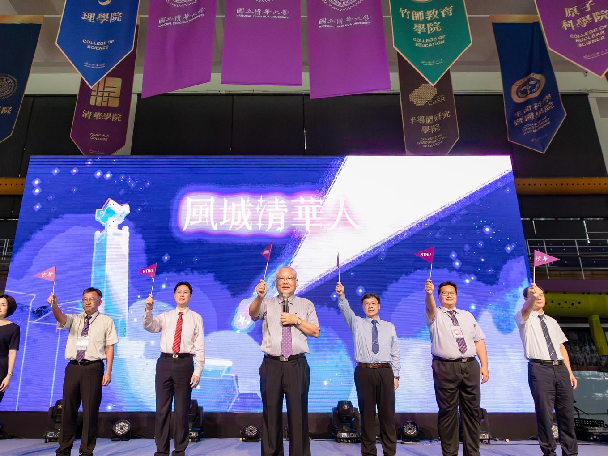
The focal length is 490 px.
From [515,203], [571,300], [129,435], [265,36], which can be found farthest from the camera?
[571,300]

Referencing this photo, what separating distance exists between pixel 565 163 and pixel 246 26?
958cm

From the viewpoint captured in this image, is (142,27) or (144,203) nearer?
(144,203)

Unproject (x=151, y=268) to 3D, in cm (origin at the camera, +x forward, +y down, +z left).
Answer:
(485, 40, 153)

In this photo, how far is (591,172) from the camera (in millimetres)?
11561

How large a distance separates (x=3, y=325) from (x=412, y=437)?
184 inches

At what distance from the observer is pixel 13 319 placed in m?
6.32

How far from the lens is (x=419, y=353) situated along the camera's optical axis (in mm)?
6548

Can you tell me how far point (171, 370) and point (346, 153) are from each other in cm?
765

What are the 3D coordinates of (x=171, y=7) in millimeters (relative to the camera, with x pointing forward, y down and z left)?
(4611, -2142, 1291)

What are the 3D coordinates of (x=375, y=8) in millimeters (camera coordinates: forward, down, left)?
(4749, -2147, -690)

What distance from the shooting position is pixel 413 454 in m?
5.08

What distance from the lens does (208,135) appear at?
11107mm

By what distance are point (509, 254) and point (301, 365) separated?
4.46 metres

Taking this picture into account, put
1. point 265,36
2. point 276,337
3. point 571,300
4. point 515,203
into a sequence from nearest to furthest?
point 276,337 < point 265,36 < point 515,203 < point 571,300

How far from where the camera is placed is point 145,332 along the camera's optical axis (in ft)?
21.1

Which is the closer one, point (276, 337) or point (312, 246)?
point (276, 337)

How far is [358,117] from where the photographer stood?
445 inches

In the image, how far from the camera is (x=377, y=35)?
4666mm

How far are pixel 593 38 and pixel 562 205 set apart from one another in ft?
25.2

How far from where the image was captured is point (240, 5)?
4630 millimetres

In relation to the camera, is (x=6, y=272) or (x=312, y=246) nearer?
(x=312, y=246)

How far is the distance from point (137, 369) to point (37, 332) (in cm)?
143
